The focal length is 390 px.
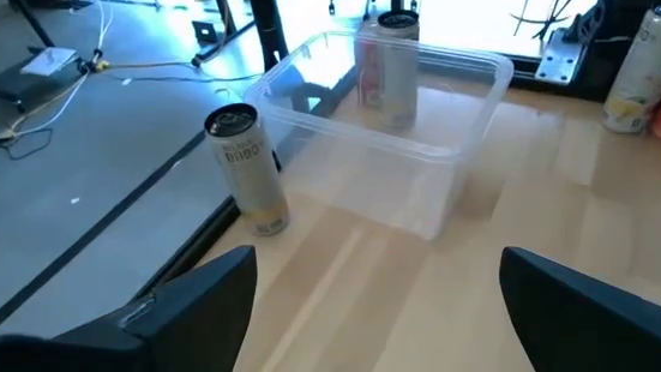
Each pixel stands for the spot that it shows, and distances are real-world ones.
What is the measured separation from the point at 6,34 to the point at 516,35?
14.512ft

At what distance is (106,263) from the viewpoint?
1.61 meters

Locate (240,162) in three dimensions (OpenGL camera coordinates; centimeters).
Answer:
(-9.1, 2.3, -39.3)

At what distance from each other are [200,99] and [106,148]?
0.62m

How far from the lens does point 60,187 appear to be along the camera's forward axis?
2017 millimetres

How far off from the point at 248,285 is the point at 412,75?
18.67 inches

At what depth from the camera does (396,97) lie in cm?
55.3

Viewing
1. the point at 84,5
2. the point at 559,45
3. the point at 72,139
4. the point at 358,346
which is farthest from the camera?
the point at 84,5

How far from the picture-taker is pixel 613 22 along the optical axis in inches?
20.24

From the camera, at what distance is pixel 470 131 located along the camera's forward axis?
347 mm

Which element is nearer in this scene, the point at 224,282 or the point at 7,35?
the point at 224,282

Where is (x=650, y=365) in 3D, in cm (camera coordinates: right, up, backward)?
(5.0, -2.8, -5.9)

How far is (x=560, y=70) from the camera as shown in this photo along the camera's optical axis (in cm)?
61.3

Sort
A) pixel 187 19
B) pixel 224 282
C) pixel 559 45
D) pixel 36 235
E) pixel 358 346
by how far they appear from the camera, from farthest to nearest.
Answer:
pixel 187 19 → pixel 36 235 → pixel 559 45 → pixel 358 346 → pixel 224 282

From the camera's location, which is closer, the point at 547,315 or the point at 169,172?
the point at 547,315

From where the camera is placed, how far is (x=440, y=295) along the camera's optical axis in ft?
1.29

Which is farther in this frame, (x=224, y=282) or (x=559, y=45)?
(x=559, y=45)

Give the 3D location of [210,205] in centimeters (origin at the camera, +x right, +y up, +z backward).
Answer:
(-54.7, -9.1, -176.8)

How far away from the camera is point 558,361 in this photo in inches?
3.14

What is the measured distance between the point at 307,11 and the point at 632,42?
2.94 metres

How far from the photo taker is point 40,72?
2.74m

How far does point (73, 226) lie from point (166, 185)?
1.475 ft

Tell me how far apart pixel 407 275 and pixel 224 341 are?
0.35 metres
